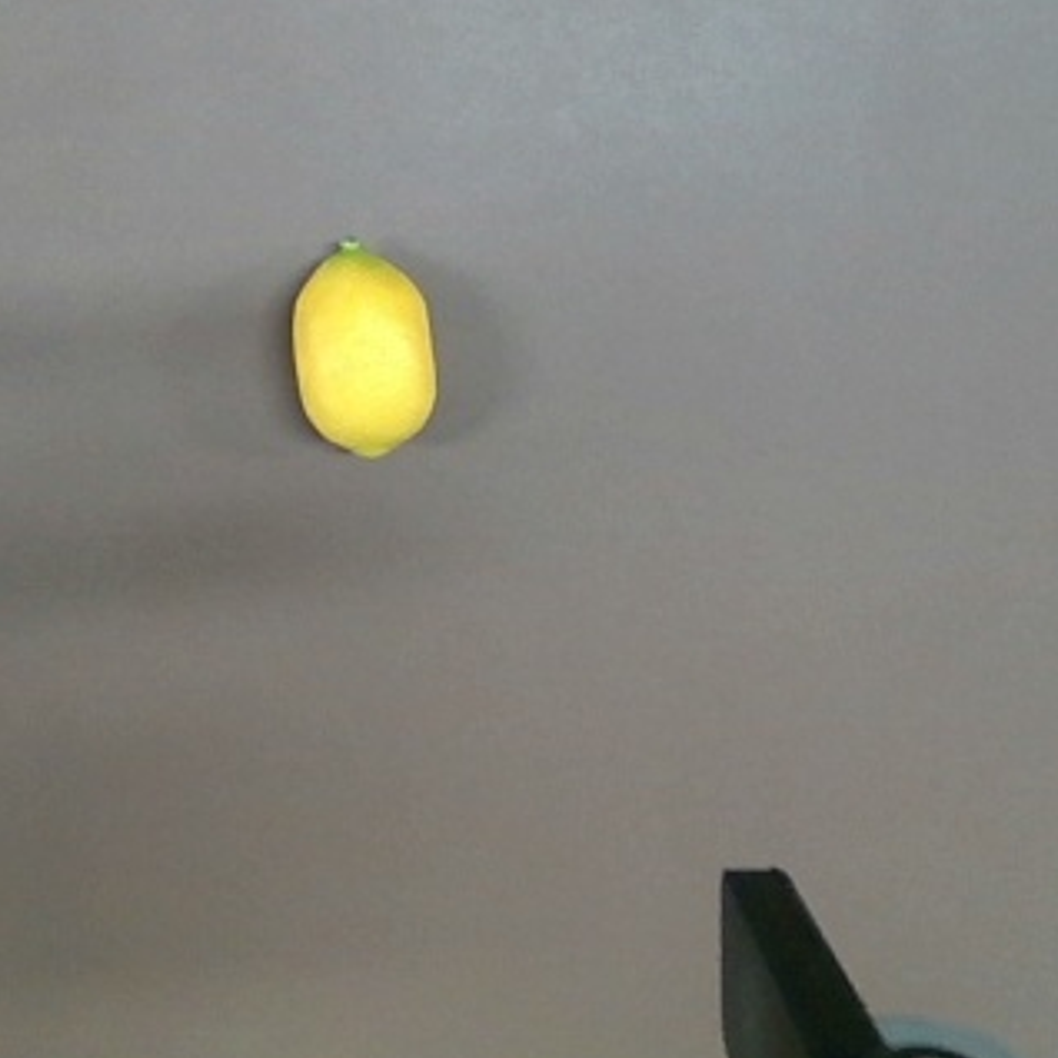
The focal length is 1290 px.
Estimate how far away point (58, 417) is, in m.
0.59
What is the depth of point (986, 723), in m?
0.62
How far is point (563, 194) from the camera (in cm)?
57.1
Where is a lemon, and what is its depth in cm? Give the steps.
Pixel: (360, 331)
Edge pixels: (364, 247), (364, 457)
Span in pixels = 457 - 247 = 210 px
Physical span ~ 8.8 cm
Depth = focal length * physical span / span in pixels = 1290 * 8.8 / 210 = 54.1 cm
